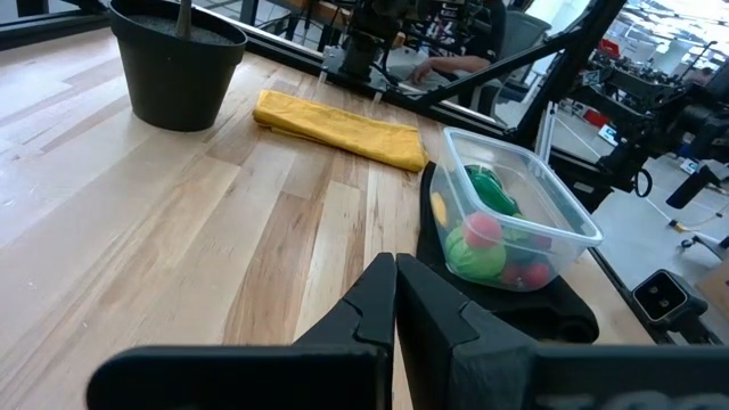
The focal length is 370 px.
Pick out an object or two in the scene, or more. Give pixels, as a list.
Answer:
- tupperware [514, 216]

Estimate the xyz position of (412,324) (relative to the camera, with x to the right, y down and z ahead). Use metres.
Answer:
(0.010, 0.026, 0.082)

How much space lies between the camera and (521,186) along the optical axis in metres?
0.426

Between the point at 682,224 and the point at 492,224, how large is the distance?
4.792 metres

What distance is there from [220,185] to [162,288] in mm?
124

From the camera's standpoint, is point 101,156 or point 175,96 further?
point 175,96

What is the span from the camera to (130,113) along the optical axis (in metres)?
0.374

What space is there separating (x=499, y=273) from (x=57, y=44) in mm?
554

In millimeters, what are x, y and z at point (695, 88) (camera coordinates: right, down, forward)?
(595, -218, 663)

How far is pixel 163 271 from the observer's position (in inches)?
9.60

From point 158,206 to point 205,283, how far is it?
8.4 centimetres

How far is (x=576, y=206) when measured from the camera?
33.8 centimetres

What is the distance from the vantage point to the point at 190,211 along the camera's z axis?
29.6 centimetres

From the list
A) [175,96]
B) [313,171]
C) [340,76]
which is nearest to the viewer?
[175,96]

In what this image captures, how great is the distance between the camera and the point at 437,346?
0.066 meters

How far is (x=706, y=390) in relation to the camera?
0.120ft

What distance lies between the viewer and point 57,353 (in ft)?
0.608
